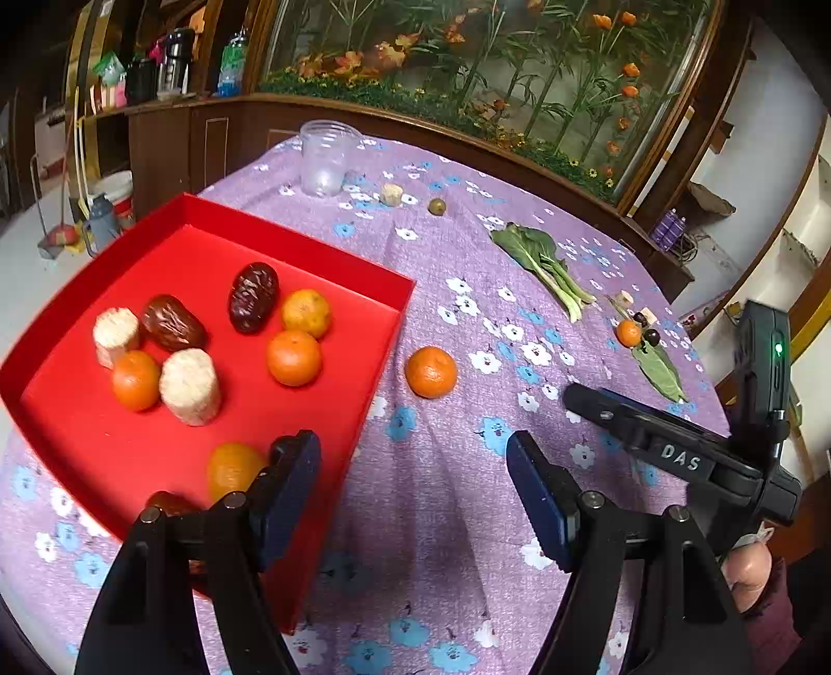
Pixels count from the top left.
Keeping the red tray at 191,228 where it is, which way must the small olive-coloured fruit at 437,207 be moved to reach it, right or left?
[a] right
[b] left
[b] left
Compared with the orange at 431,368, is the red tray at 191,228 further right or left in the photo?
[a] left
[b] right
[a] left
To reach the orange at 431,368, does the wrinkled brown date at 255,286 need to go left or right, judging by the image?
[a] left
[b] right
[b] right
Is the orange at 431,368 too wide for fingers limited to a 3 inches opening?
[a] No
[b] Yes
[a] No
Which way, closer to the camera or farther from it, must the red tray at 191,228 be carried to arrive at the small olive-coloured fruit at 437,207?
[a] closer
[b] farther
[b] farther
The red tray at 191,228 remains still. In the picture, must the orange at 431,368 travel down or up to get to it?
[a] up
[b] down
[a] up
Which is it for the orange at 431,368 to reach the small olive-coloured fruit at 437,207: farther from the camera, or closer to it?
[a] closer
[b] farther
[b] farther
